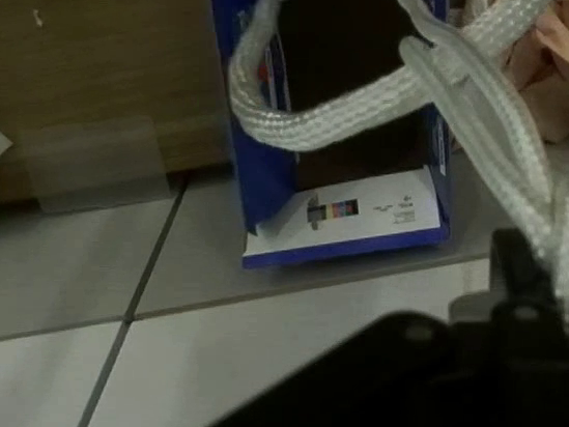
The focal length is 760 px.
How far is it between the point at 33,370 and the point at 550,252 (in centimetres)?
49.8

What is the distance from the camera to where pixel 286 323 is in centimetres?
56.0

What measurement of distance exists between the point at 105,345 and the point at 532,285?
49.2cm

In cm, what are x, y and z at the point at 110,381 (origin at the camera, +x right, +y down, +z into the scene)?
(-11.5, 11.4, 54.6)

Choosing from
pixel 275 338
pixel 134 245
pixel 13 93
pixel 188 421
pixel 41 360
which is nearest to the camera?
pixel 188 421

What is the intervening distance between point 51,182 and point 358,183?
1.198ft

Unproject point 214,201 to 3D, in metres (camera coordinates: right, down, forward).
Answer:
(-0.069, -0.013, 0.790)

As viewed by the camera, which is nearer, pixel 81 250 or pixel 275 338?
pixel 275 338

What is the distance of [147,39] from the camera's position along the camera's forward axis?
2.512ft

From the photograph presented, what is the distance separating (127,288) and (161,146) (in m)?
0.202

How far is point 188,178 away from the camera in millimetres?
859

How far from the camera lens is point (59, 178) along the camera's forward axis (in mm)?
832

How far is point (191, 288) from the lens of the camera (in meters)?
0.639

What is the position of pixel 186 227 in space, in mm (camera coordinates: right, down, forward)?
(-91, 13, 749)

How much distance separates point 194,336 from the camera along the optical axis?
0.573m

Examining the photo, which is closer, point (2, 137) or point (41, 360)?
point (41, 360)

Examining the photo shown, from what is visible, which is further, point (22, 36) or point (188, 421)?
point (22, 36)

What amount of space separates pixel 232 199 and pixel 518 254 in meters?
0.642

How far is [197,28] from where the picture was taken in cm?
76.0

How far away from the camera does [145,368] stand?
549 mm

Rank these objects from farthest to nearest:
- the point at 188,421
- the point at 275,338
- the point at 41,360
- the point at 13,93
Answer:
the point at 13,93 → the point at 41,360 → the point at 275,338 → the point at 188,421

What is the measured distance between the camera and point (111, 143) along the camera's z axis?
2.670 feet

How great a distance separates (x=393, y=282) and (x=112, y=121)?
0.372m
